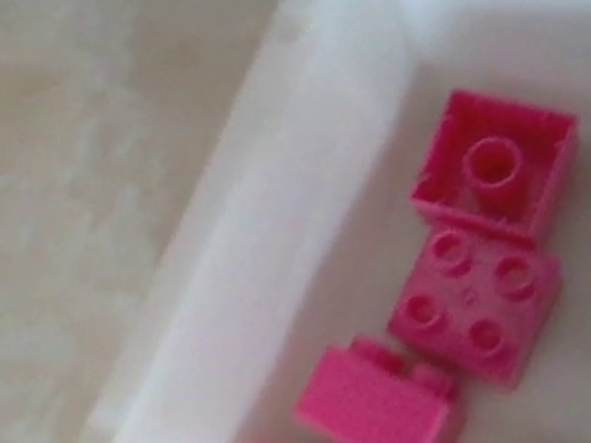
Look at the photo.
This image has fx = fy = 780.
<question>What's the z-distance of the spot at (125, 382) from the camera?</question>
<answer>Roughly 14.6 cm.</answer>
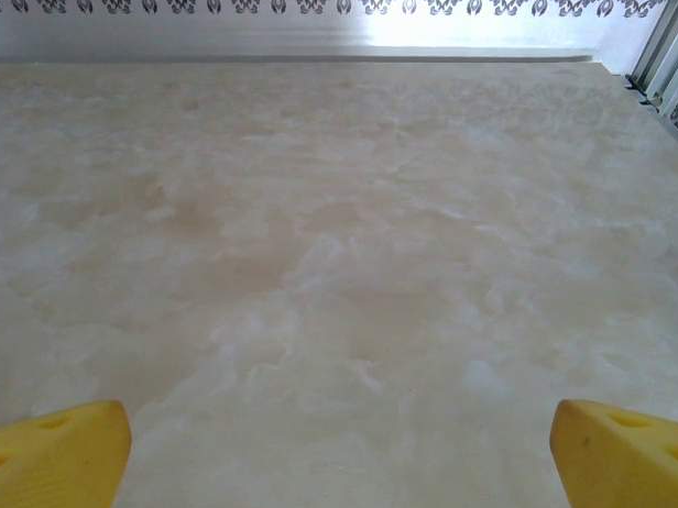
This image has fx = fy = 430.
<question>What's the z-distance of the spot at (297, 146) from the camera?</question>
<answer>Roughly 30.9 cm.</answer>
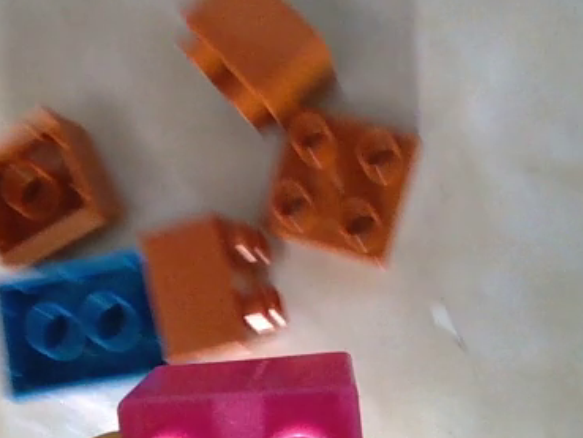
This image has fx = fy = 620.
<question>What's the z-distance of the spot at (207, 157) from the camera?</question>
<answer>Roughly 17.5 cm.</answer>
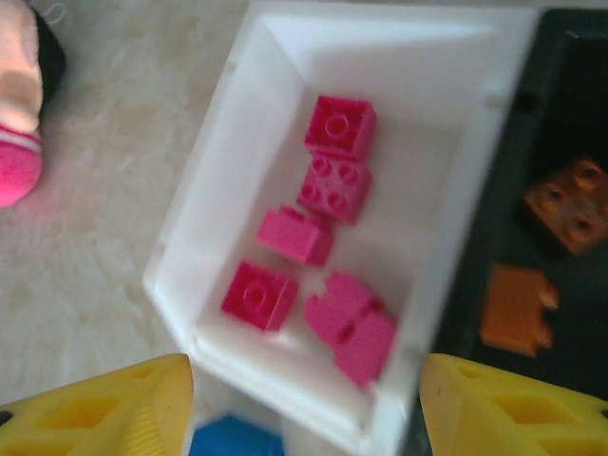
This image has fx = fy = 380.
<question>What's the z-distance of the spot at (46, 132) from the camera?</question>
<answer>Roughly 34.5 cm.</answer>
